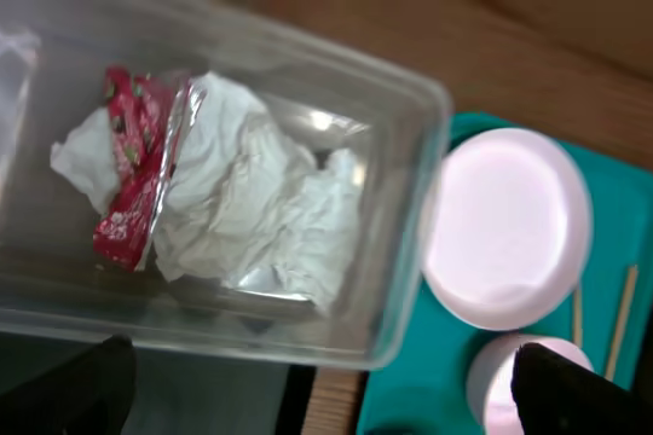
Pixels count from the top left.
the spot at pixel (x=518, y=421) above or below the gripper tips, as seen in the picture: below
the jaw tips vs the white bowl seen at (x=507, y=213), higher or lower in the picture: lower
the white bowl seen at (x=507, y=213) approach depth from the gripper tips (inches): 10.7
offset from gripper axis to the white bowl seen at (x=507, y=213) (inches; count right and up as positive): (6.9, -3.5)
